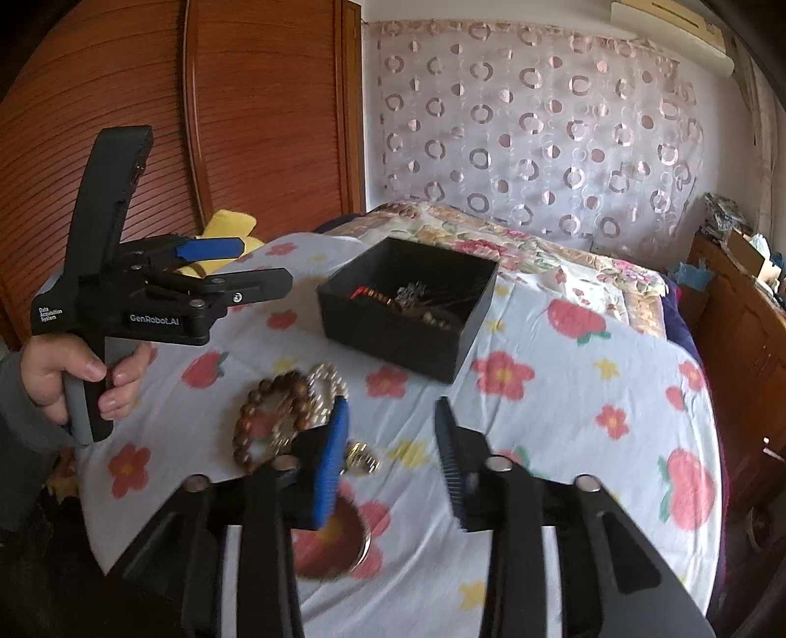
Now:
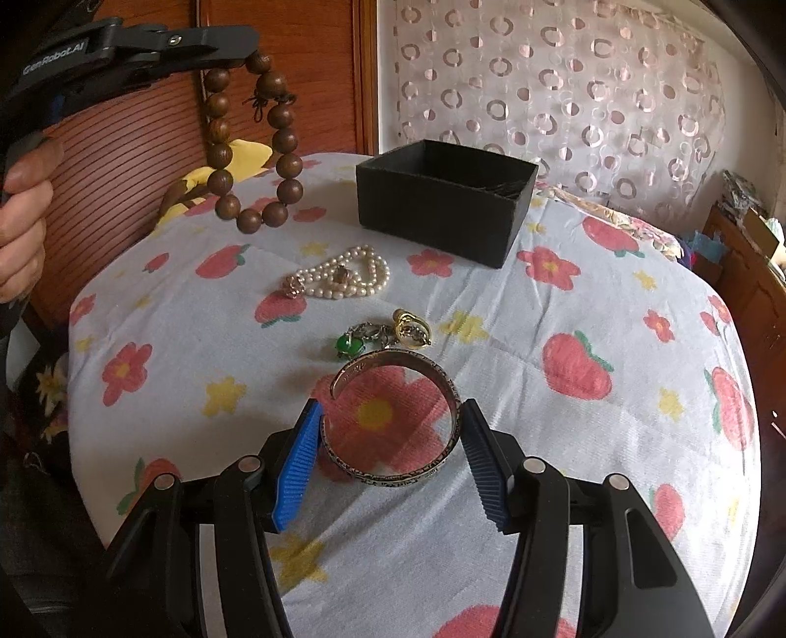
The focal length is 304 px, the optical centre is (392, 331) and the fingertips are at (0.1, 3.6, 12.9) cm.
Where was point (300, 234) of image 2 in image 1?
[273, 346]
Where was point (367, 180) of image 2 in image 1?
[328, 304]
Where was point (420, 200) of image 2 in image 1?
[375, 327]
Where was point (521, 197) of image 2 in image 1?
[474, 311]
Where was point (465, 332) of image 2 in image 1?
[408, 458]
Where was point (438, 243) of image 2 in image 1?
[395, 360]
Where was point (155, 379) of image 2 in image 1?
[157, 482]
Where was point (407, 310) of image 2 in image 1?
[358, 439]
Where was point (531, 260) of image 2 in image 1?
[485, 370]
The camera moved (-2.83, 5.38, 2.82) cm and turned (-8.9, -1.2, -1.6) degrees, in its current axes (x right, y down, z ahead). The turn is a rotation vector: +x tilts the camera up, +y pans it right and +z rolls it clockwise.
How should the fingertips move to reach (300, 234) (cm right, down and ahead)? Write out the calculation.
Match in image 1: (273, 346)
Lens distortion: too large to triangulate
Depth by eye ≈ 25.0 cm
Right of the camera ≈ -8.1 cm
Down from the camera ≈ -8.5 cm
Offset = (right, down, depth) − fingertips = (-8.1, -8.5, 25.0) − (0.1, 3.6, 12.9) = (-8.2, -12.1, 12.1) cm
If I closed now, would that point be between the fingertips? no
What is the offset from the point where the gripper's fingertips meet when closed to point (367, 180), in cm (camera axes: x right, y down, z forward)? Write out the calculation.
Match in image 1: (328, 304)
Lens distortion: too large to triangulate
Depth by eye ≈ 21.5 cm
Right of the camera ≈ -1.9 cm
Down from the camera ≈ -11.8 cm
Offset = (right, down, depth) − fingertips = (-1.9, -11.8, 21.5) − (0.1, 3.6, 12.9) = (-2.0, -15.4, 8.6) cm
If I closed now, would that point be between the fingertips? no
